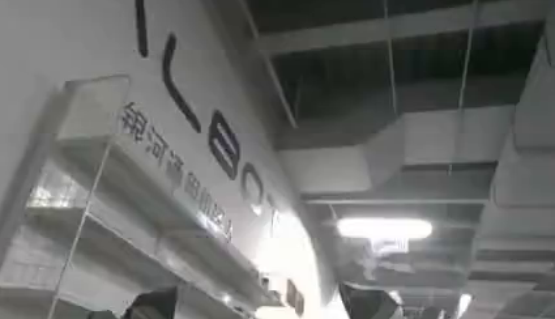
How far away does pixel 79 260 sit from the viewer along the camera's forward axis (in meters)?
2.050

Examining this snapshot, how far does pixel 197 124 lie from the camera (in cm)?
357.6

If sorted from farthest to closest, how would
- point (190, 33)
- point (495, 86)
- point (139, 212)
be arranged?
point (495, 86) > point (190, 33) > point (139, 212)

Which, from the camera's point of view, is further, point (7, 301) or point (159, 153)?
point (159, 153)

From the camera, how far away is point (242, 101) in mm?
4658

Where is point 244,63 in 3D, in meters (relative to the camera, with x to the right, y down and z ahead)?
(-0.373, -1.051, 4.863)

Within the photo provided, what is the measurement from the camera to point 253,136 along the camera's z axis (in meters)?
4.986

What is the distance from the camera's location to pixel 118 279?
233.6 centimetres

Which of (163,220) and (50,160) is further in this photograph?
(163,220)

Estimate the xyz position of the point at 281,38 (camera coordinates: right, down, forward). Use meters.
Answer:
(0.028, -1.261, 4.683)

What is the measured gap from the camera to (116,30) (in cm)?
254.4

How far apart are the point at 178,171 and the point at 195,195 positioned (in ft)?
1.050

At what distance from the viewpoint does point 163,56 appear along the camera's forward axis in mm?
3100

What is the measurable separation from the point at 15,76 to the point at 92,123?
367mm

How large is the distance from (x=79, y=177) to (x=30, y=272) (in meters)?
0.517

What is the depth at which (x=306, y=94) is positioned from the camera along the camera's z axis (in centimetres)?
629.1

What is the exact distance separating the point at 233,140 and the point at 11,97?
8.765 feet

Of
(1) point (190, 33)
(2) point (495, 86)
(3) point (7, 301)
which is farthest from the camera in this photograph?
(2) point (495, 86)

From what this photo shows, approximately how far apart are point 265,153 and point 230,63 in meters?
1.349

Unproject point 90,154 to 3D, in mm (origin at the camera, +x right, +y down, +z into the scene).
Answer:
(-839, -21, 1884)

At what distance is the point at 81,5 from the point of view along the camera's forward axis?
2.260 meters

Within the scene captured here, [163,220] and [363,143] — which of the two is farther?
[363,143]

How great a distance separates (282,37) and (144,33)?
2097 mm
